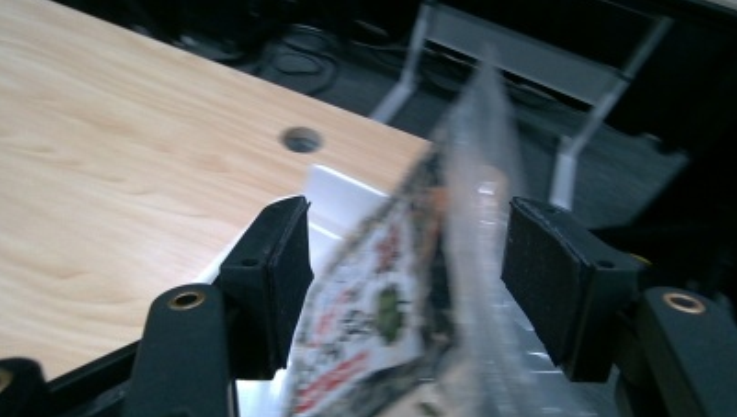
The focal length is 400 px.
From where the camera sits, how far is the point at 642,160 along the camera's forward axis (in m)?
1.647

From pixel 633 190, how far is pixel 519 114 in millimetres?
533

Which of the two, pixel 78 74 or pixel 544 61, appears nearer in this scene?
pixel 78 74

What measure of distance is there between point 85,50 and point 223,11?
3.974ft

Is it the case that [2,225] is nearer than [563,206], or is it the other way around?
[2,225]

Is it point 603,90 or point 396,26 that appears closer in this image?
point 603,90

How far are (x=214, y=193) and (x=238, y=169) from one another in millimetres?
41

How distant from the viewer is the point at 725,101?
1520 millimetres

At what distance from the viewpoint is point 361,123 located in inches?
20.33

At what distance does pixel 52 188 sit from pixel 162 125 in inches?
4.97

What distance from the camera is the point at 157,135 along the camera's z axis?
444 millimetres

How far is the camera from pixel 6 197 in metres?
0.362

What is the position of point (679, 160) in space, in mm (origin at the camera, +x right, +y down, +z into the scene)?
(1338, -206, 1696)

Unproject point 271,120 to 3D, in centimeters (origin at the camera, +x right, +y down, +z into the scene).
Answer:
(-11.9, -10.8, 49.3)

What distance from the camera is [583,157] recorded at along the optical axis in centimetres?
159.3

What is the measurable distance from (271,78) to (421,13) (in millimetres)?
622

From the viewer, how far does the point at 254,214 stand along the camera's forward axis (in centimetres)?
39.5

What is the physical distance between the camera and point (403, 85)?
1.650 metres

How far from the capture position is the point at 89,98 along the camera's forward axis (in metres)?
0.465

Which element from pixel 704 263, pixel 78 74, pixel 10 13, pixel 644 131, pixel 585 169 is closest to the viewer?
pixel 78 74

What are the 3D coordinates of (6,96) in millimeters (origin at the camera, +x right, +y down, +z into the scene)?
(-399, -124, 444)

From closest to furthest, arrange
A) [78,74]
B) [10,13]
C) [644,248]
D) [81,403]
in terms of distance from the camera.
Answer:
[81,403], [78,74], [10,13], [644,248]

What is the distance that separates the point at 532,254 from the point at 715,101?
6.550ft
